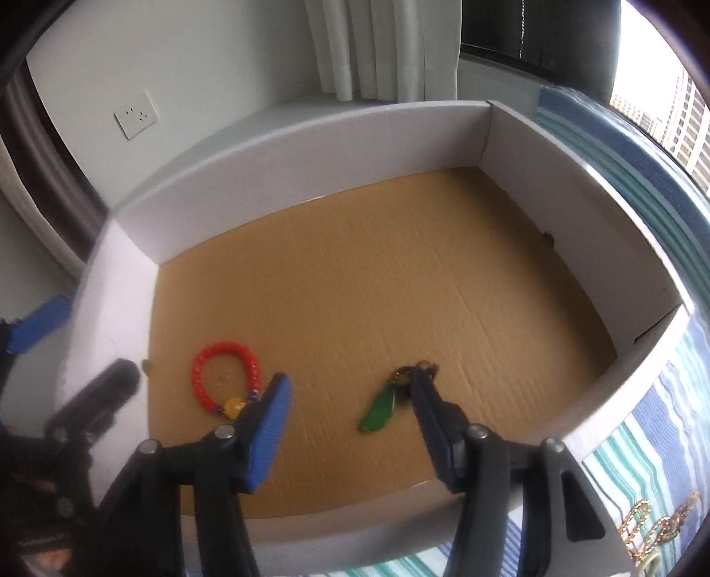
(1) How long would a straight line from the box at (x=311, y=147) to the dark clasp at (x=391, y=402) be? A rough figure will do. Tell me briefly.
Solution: Approximately 23 cm.
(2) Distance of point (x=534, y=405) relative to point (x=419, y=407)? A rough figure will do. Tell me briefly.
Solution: About 13 cm.
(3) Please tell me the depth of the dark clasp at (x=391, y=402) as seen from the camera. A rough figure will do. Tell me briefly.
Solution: Roughly 17 cm.
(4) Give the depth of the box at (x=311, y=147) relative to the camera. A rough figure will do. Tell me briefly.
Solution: The depth is 23 cm.
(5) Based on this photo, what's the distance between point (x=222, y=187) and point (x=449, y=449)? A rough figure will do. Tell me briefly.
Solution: I get 28 cm.
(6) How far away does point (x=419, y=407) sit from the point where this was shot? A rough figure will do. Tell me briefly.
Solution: About 10 cm from the camera.
